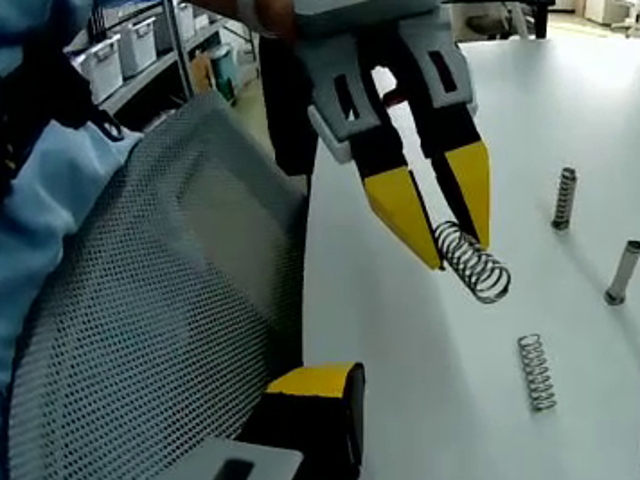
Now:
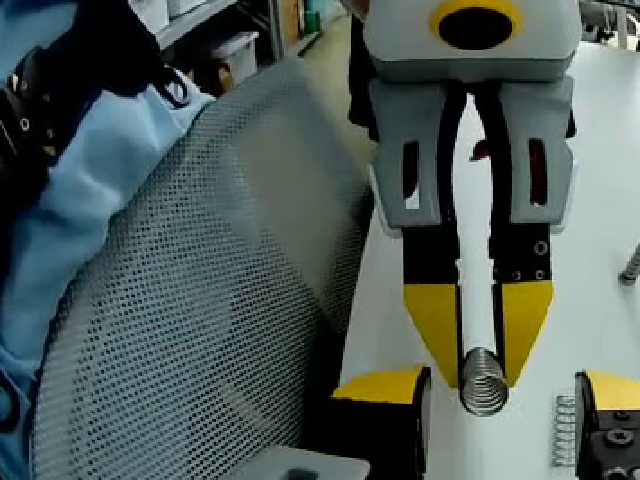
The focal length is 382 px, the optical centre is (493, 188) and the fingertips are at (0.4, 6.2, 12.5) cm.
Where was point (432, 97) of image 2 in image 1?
[347, 42]
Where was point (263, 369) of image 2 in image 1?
[223, 382]
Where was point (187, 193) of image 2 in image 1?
[132, 217]
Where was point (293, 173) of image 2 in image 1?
[227, 199]
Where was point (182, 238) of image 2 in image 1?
[132, 259]
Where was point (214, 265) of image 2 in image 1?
[166, 287]
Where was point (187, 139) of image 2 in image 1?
[126, 169]
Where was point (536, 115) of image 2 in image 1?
[429, 36]
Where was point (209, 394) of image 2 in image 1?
[175, 410]
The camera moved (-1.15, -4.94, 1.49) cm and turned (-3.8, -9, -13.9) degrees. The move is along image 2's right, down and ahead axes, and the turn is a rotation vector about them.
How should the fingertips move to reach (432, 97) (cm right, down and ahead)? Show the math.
Same point in image 1: (347, 42)
Lens distortion: too large to triangulate
Depth by eye ≈ 14.9 cm
Right of the camera = (x - centre x) · depth / focal length = (432 - 493) · 14.9 / 382 = -2.4 cm
Down from the camera = (y - centre y) · depth / focal length = (97 - 188) · 14.9 / 382 = -3.5 cm
Offset = (right, down, depth) - fingertips = (-2.4, -3.5, 14.9) - (0.4, 6.2, 12.5) = (-2.8, -9.7, 2.4) cm
Between the fingers? no
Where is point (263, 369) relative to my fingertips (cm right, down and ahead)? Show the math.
Same point in image 1: (223, 382)
Lens distortion: too large to triangulate
Depth by eye ≈ 20.6 cm
Right of the camera ≈ -15.8 cm
Down from the camera ≈ 12.4 cm
Offset = (right, down, depth) - fingertips = (-15.8, 12.4, 20.6) - (0.4, 6.2, 12.5) = (-16.2, 6.2, 8.1) cm
Between the fingers? no
